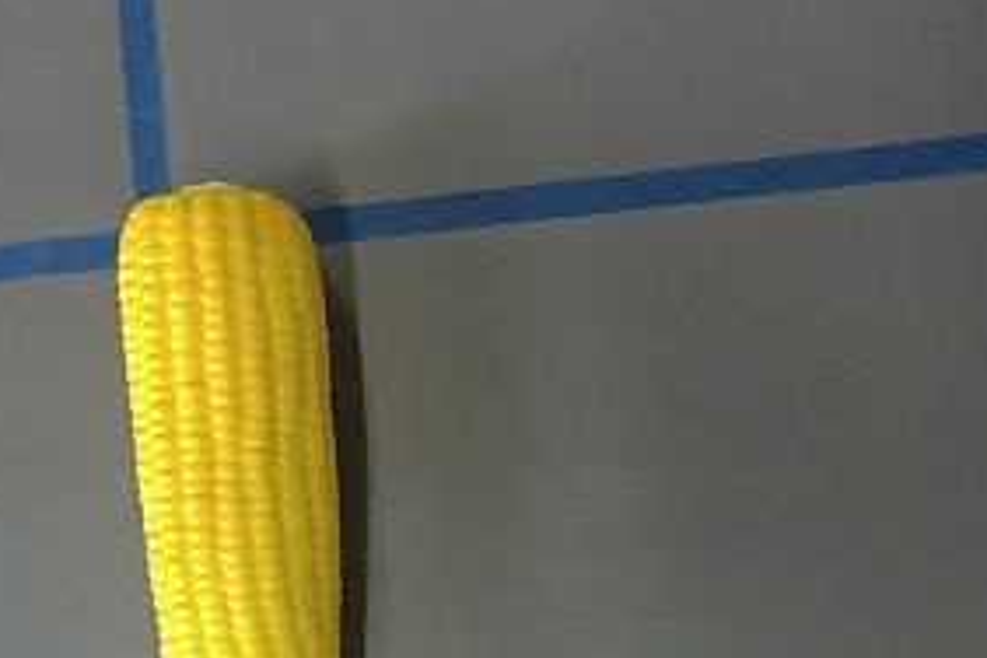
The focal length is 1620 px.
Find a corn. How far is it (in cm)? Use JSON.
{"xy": [225, 358], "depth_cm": 38.6}
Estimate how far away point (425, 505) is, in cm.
43.0
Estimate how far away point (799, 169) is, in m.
0.42
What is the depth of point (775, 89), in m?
0.42
